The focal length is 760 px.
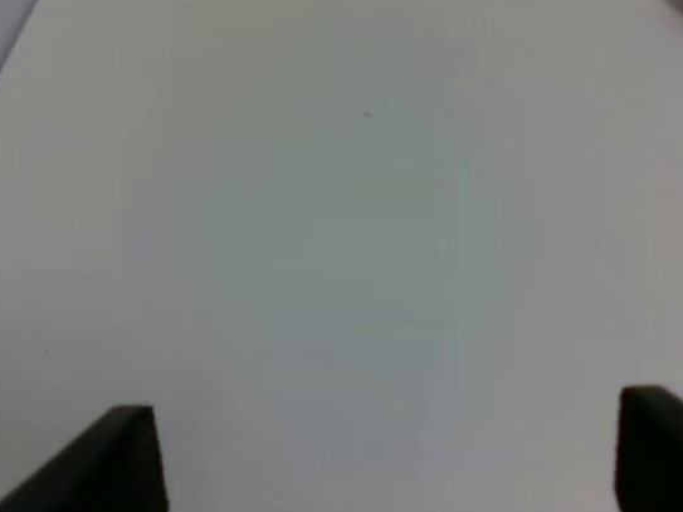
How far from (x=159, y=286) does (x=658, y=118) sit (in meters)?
0.31

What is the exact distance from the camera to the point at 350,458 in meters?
0.34

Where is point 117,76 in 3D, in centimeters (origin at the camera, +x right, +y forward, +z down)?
(-13.8, 47.5, -11.1)

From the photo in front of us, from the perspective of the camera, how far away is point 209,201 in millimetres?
421

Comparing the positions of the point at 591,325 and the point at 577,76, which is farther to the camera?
the point at 577,76

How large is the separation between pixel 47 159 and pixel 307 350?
192 mm

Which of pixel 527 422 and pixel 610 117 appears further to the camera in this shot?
pixel 610 117

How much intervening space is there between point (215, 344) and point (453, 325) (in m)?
0.12

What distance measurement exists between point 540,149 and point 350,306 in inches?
6.05

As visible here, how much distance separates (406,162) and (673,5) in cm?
23.3

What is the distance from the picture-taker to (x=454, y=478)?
1.105ft

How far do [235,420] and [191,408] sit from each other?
2.1cm

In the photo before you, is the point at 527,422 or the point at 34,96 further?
the point at 34,96

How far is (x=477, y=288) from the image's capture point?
1.281 feet

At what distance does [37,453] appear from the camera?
342 millimetres

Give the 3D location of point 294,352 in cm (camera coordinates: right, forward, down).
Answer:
(-2.2, 37.0, 4.7)

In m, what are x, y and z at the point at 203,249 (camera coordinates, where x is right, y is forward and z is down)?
(-0.073, 0.403, -0.003)

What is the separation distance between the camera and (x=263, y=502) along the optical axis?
0.33 metres

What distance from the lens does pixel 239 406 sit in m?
0.35

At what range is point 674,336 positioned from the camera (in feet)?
1.24

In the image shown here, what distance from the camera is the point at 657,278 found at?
0.40m
